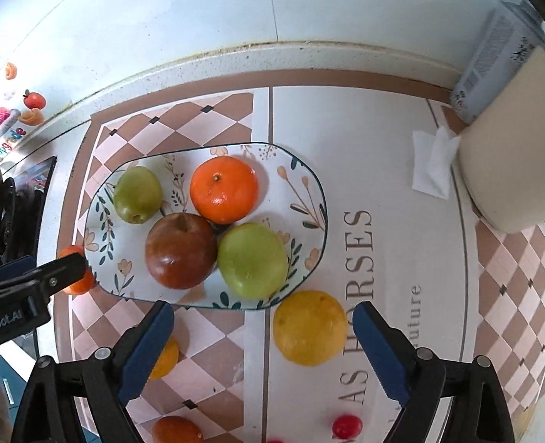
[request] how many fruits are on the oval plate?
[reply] four
[request] How far from the camera would you say the yellow citrus located at column 309, row 327 is? In millimeters, please. No need to be exact. Spell it out.
[reply] One hundred fifty-four millimetres.
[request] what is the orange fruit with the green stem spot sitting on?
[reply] a white oval plate with leaf patterns
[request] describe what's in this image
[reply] A gripper camera looks down at a table with a patterned oval plate of fruit, more round fruit around it, a crumpled white tissue and printed lettering on the surface.
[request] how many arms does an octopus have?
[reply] An octopus has eight arms.
[request] how far is it the tissue located at column 431, row 167 to the yellow citrus located at column 309, row 327
In millimeters, please. No need to be exact. Spell it out.
[reply] Two hundred eight millimetres.
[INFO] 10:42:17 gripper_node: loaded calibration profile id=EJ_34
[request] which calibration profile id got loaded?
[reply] The loaded calibration profile id is EJ_34.
[request] Estimate the camera's range to the tissue located at column 431, row 167. In millimeters, please. No need to be exact. Spell it out.
[reply] Two hundred twelve millimetres.
